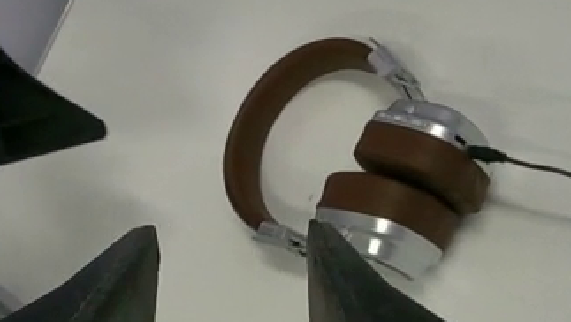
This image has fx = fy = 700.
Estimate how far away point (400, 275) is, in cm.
43.8
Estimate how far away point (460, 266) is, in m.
0.42
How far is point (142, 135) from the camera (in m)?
0.65
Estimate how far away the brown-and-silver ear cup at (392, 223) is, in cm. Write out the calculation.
Real size ≈ 7.7 cm
Edges: (323, 190), (446, 249)
Size in pixels = √((446 − 323)² + (249 − 190)²) = 136 px
Depth = focal length × real size ÷ size in pixels = 700 × 7.7 ÷ 136 = 39.6 cm
